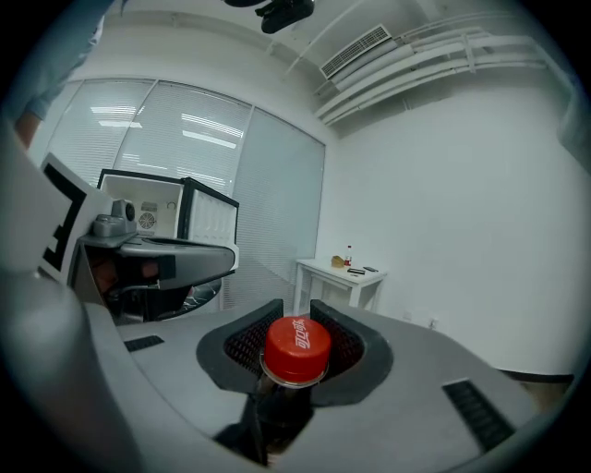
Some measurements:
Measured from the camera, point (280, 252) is 5 ft away.
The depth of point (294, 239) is 5 ft.
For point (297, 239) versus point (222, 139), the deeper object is point (297, 239).
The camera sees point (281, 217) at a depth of 5 ft.
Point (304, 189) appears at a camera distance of 5 ft.
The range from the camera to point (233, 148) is 4 ft.
